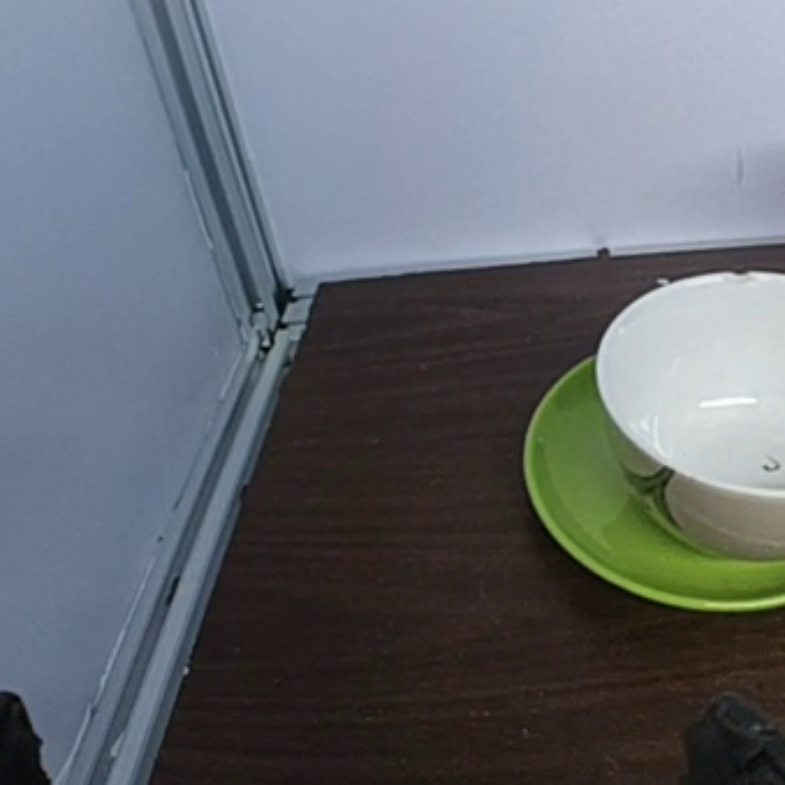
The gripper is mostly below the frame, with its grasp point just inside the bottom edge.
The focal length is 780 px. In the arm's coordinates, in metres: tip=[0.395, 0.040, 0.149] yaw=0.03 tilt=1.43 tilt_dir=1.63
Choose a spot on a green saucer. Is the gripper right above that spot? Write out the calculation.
Green saucer: pixel (591, 510)
Going straight down, the gripper lands: below the image
Error right in the image ≈ 0.061 m
Error up in the image ≈ 0.148 m
Image right, in the arm's axes = (cos(yaw), sin(yaw)) = (cos(0.03), sin(0.03)) = (1.000, 0.030)
Image up, in the arm's axes = (-sin(yaw), cos(yaw)) = (-0.030, 1.000)
Move = error right × image right + error up × image up = 0.061 × (1.000, 0.030) + 0.148 × (-0.030, 1.000) = (0.057, 0.150) m
New position = tip + move = (0.395, 0.040) + (0.057, 0.150) = (0.452, 0.190) m
Distance to move = √(0.057² + 0.150²) = 0.160 m
Lined up (within 0.02 m)? 0.160 ≥ 0.02, so no
